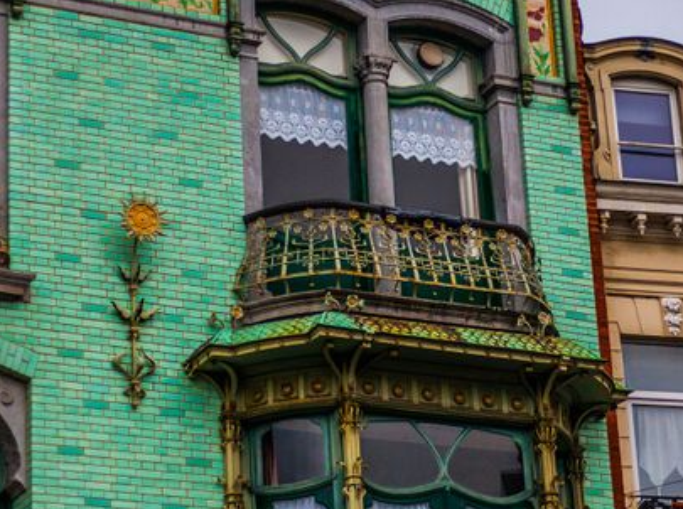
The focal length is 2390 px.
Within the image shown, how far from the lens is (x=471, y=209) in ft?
76.7

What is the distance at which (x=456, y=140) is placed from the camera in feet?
77.5

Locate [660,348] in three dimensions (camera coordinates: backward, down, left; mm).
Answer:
(-23814, 934, -3180)

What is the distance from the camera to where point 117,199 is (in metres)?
21.5

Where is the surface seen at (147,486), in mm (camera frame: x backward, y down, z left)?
(-20402, 1970, 1647)

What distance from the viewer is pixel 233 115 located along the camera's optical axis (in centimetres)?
2239

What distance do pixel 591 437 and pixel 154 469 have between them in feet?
14.3

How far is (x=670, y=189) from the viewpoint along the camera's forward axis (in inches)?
940

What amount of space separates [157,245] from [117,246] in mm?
387

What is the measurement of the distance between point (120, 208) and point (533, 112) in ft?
15.4

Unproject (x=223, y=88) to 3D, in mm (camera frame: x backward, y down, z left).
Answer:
(-22473, -1557, 1105)

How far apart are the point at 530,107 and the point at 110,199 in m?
4.74

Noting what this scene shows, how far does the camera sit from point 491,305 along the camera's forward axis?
2200 centimetres

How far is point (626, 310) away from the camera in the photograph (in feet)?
77.3

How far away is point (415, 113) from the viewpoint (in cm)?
2352

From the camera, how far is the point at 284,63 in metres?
23.2

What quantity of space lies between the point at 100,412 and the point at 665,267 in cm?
640

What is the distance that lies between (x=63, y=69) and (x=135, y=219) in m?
1.65
